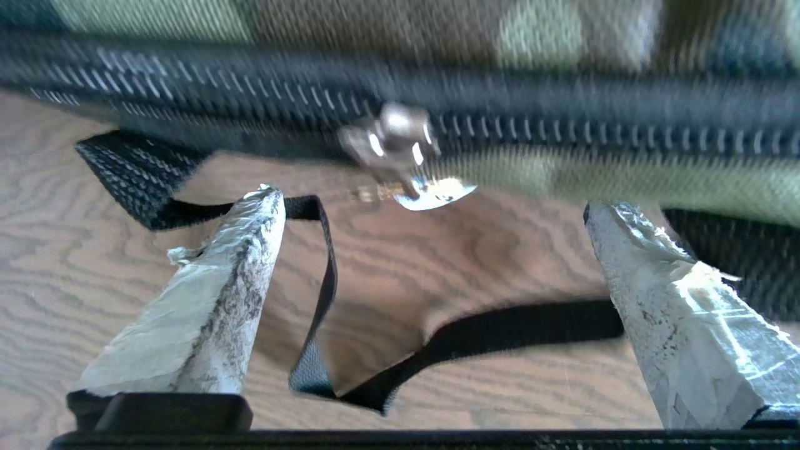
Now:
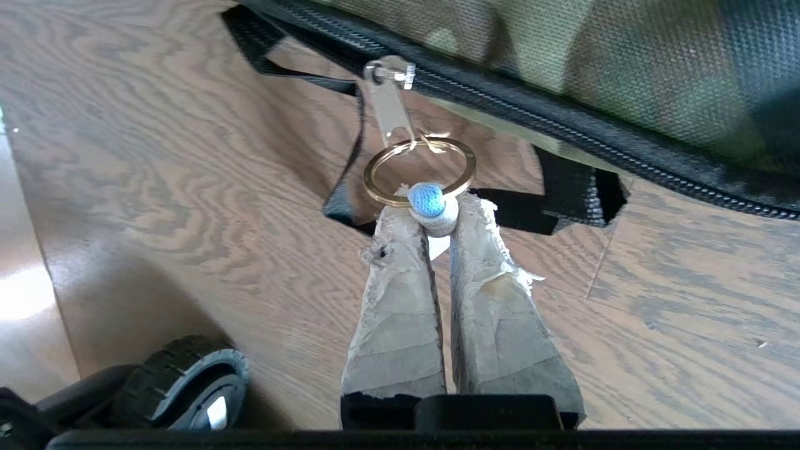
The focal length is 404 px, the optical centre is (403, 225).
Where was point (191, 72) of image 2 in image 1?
[106, 261]
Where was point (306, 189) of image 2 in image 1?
[282, 372]
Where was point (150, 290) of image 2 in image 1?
out of view
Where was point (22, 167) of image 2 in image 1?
out of view
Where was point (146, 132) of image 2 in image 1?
[56, 351]
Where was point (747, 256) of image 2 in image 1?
out of view
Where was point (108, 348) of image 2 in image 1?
out of view
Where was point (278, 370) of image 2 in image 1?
out of view
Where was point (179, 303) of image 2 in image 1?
out of view
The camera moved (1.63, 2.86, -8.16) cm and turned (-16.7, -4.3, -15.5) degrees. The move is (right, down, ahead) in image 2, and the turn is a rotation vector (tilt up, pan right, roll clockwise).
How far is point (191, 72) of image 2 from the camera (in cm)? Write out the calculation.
Same point in image 1: (106, 261)
Lens distortion: small
Without the rotation = (106, 261) rotated by (16.7, 4.3, 15.5) degrees = (155, 67)
Parallax in x = 155 − 191 = -36 px
Pixels from centre = 155 − 403 = -248 px
Depth = (focal length × move right − pixels from centre × move ahead) / parallax = (404 × 1.63 − (-248) × (-8.16)) / (-36) = (658.52 − 2023.68) / (-36) = -1365.16 / (-36) = 37.9 cm
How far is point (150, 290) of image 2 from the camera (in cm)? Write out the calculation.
Same point in image 1: out of view, so can't triangulate
Depth by eye ≈ 54.2 cm
